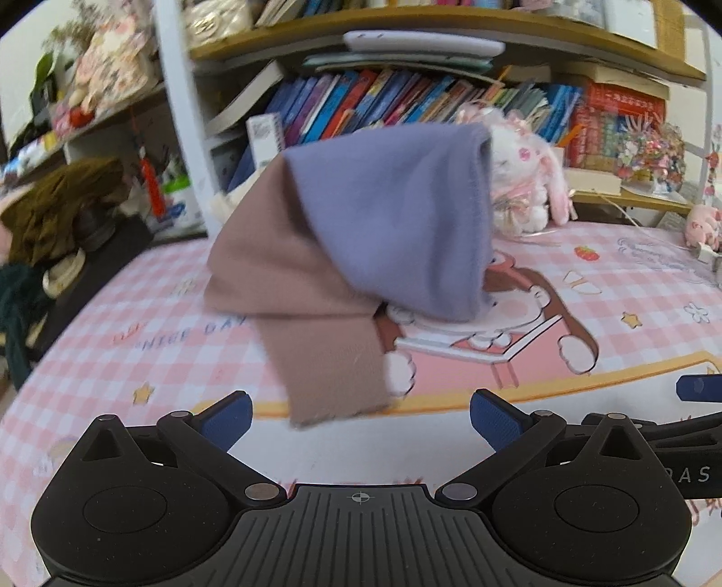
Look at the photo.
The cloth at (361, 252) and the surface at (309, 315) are 8 cm apart.
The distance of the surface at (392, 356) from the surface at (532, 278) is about 19 cm.
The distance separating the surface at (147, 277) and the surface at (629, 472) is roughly 59 cm.
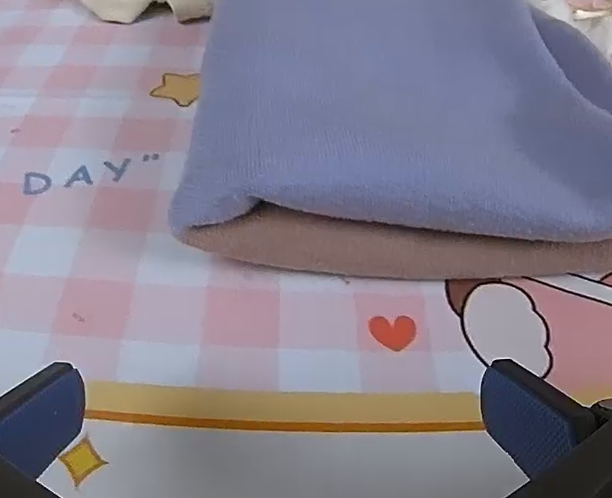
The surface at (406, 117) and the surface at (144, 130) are 13 cm apart.
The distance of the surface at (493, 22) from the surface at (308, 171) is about 15 cm.
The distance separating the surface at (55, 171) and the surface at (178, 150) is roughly 6 cm.
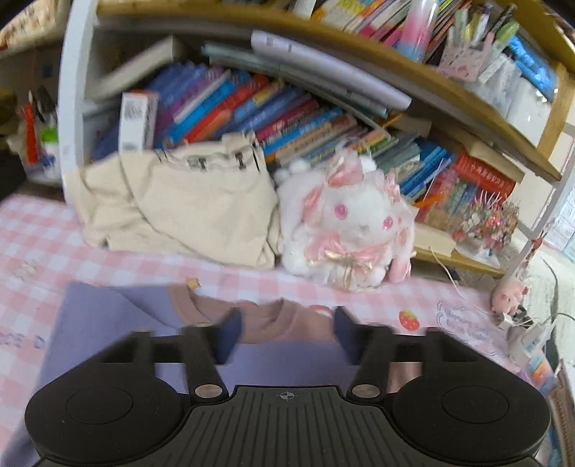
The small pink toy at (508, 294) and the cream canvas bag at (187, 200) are 62 cm apart.
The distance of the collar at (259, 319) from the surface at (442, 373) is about 24 cm.
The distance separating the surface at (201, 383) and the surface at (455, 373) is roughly 7 cm.
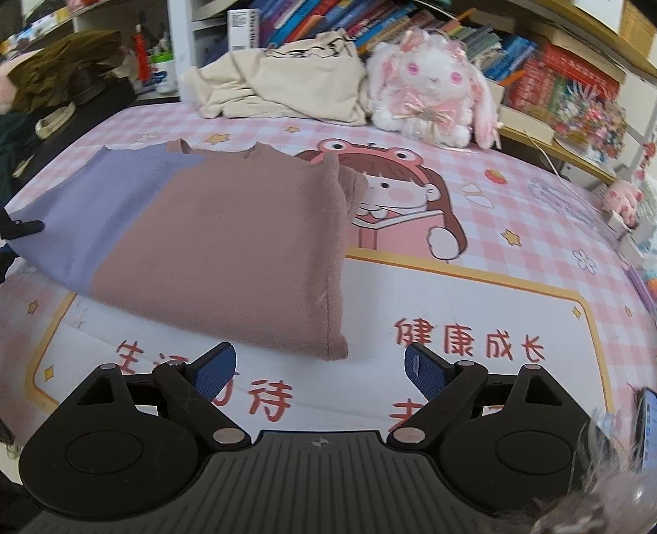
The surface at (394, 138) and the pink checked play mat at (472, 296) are 29 cm apart.
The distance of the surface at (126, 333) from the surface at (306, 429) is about 15 cm.
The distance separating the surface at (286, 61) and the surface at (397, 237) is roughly 39 cm.
